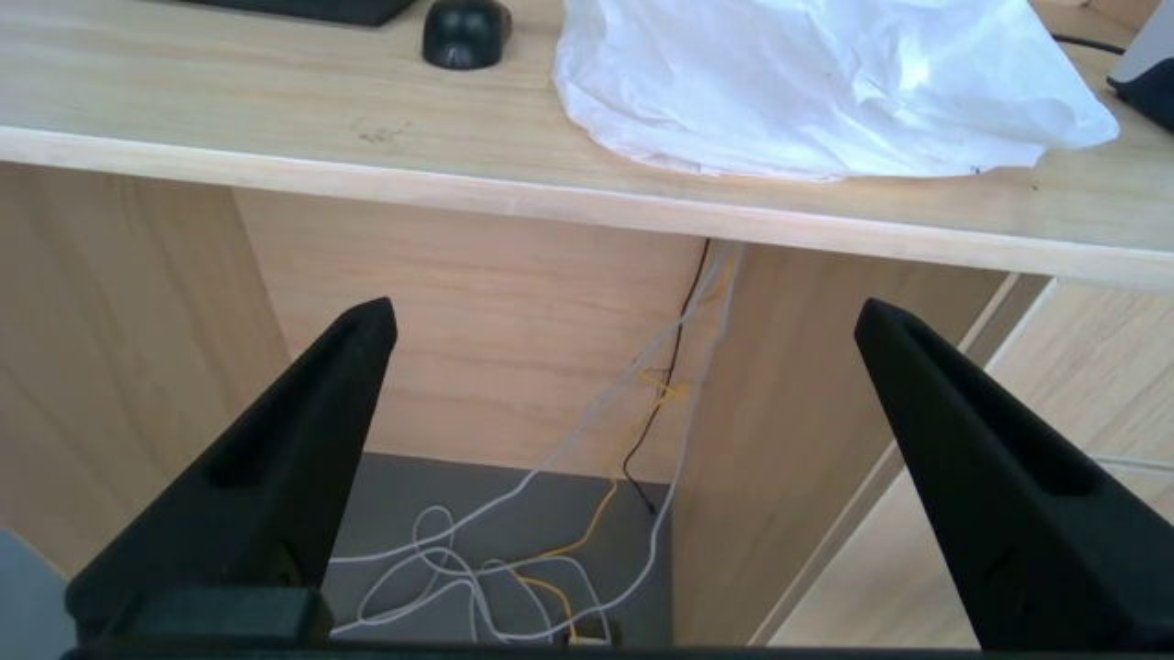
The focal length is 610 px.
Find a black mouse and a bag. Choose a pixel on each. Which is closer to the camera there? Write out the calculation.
Black mouse: pixel (450, 54), depth ≈ 36.8 cm
Bag: pixel (767, 88), depth ≈ 28.0 cm
Comparison: 28.0 < 36.8
Closer: bag
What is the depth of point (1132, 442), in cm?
35.5
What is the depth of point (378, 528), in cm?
114.7
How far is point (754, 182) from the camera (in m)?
0.292
